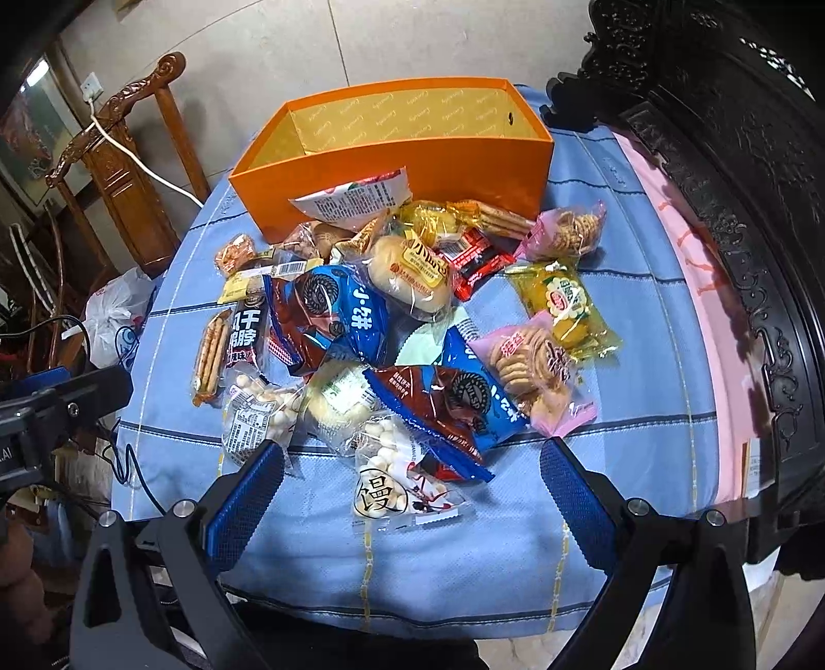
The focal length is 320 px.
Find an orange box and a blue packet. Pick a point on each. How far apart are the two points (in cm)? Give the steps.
Orange box: at (425, 119), depth ≈ 37.6 cm
Blue packet: at (325, 308), depth ≈ 19.9 cm
Gap in the image plane ≈ 31.6 cm
Depth gap = 37.6 - 19.9 = 17.7 cm
Distance = sqrt(gap in the image plane^2 + depth gap^2) = sqrt(31.6^2 + 17.7^2) = 36.2 cm
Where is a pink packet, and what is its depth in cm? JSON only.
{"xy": [534, 368], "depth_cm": 20.2}
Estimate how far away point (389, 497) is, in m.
0.17
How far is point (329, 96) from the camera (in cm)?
33.2
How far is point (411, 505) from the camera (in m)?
0.17
